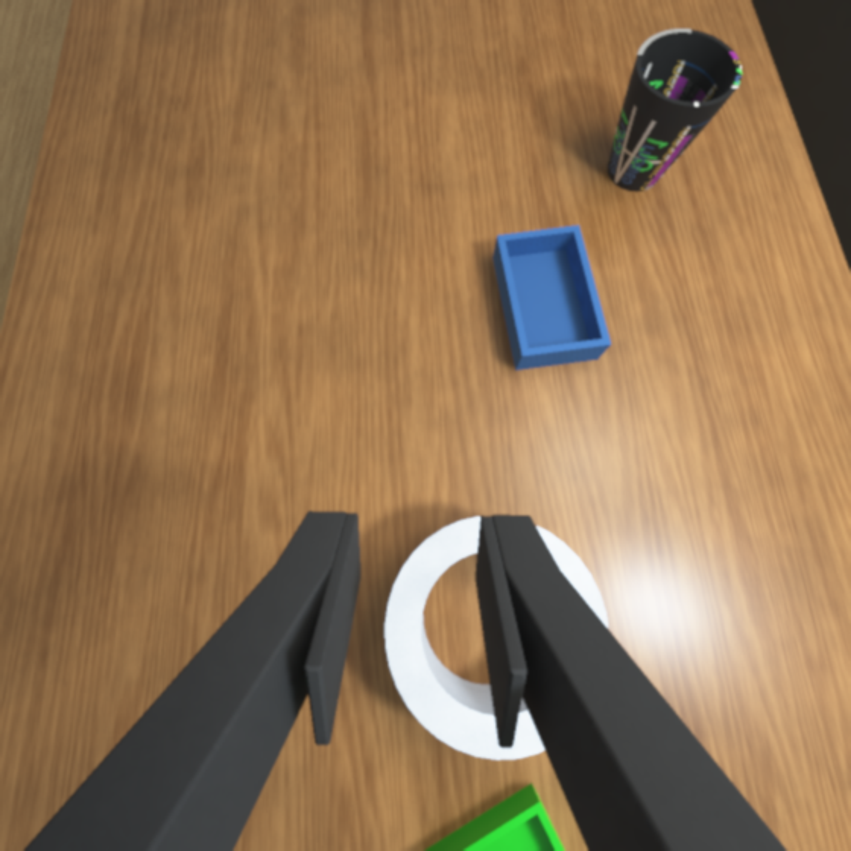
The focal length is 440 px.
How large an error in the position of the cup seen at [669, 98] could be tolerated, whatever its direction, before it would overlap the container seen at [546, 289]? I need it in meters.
0.066 m
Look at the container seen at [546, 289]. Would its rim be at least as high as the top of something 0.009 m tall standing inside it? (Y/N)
Y
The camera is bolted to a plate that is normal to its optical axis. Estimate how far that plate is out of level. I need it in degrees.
15°
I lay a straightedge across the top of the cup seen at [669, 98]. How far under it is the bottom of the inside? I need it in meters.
0.074 m
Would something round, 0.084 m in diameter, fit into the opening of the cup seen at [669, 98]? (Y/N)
N
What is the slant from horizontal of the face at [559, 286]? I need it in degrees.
0°
